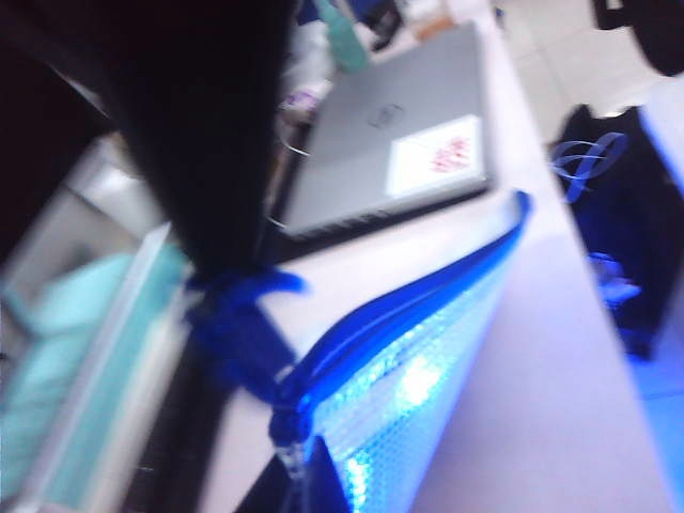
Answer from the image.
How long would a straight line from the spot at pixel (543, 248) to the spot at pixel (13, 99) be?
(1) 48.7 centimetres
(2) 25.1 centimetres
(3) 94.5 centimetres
(1) 48.7 centimetres
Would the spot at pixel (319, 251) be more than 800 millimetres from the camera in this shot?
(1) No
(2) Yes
(1) No
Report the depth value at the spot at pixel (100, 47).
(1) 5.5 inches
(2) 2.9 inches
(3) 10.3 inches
(2) 2.9 inches
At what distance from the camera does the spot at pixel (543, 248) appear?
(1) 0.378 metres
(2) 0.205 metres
(1) 0.378 metres
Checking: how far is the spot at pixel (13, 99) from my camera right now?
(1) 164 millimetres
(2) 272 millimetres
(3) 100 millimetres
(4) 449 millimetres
(4) 449 millimetres
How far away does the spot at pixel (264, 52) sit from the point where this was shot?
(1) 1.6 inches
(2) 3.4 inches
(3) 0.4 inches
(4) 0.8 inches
(2) 3.4 inches
